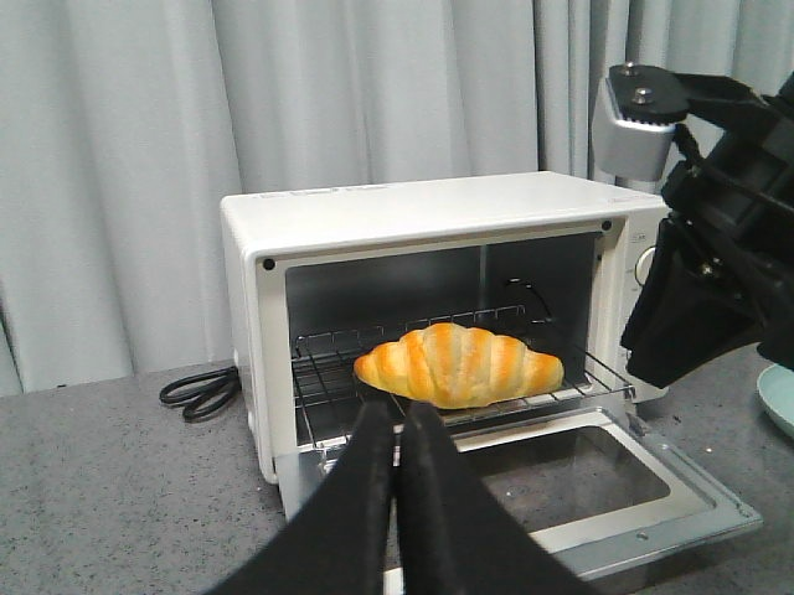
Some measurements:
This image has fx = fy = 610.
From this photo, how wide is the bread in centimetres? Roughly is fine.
Roughly 6 cm
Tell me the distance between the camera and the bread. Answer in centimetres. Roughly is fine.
Roughly 44 cm
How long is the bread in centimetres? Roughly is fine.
Roughly 15 cm
